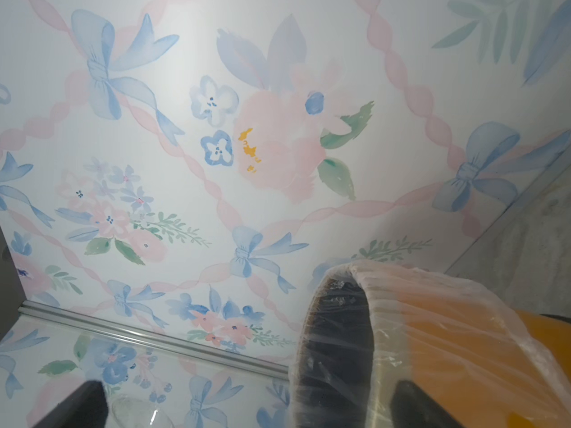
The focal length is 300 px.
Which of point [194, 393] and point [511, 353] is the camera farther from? Point [194, 393] is further.
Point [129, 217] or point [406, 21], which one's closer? Point [406, 21] is closest.
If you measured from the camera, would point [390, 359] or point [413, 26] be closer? It's point [390, 359].
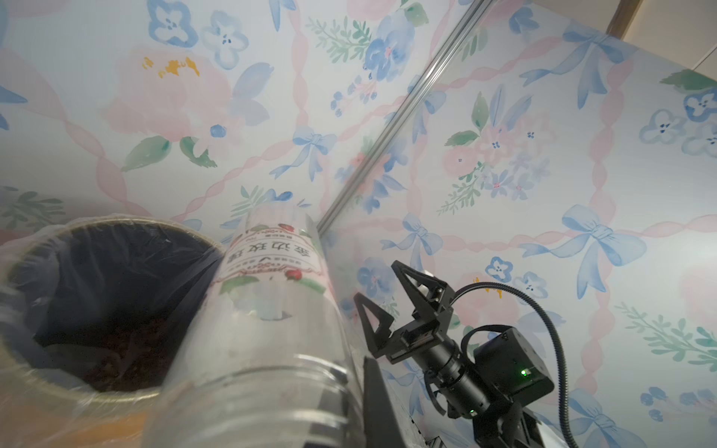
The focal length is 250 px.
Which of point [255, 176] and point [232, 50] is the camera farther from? Point [255, 176] is further.
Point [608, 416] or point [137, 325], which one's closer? Point [137, 325] is closest.
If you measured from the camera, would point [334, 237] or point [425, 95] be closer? It's point [425, 95].
